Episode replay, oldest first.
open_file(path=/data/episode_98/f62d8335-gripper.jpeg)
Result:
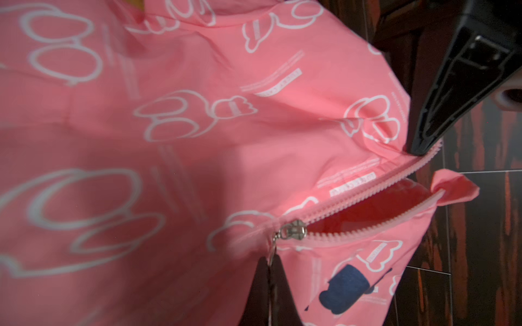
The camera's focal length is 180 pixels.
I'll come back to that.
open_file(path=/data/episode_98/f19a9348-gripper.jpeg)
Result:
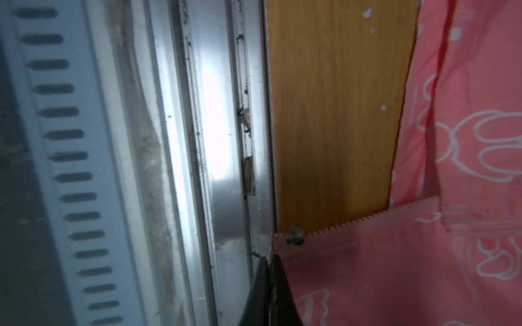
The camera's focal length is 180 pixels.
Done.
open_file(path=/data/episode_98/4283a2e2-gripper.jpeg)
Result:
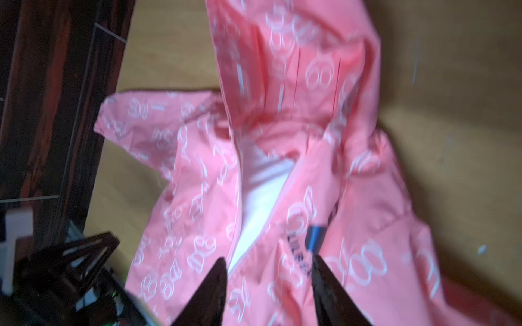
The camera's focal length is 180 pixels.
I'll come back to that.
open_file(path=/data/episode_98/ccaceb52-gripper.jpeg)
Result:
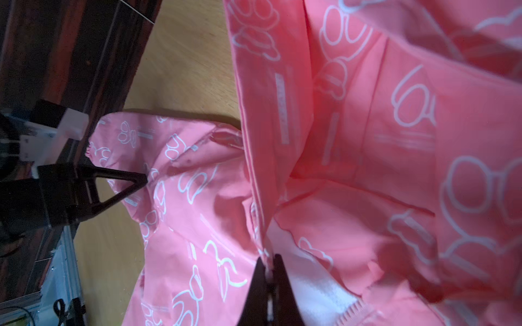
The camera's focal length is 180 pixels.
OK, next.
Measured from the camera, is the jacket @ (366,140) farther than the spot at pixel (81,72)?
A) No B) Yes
A
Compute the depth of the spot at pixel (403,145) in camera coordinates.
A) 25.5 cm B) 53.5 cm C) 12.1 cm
C
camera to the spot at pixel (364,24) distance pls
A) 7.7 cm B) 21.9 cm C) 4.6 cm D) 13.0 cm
D
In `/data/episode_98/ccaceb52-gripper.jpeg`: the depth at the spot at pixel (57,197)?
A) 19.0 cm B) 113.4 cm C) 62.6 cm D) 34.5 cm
A
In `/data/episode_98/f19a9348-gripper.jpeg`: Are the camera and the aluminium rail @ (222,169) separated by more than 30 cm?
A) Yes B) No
B
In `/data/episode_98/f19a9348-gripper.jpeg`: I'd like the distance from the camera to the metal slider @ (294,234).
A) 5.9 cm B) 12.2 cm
B
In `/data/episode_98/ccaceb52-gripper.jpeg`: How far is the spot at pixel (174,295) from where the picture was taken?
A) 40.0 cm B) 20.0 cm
B
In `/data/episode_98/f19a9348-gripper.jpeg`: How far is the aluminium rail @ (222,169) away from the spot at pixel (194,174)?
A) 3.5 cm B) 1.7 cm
B
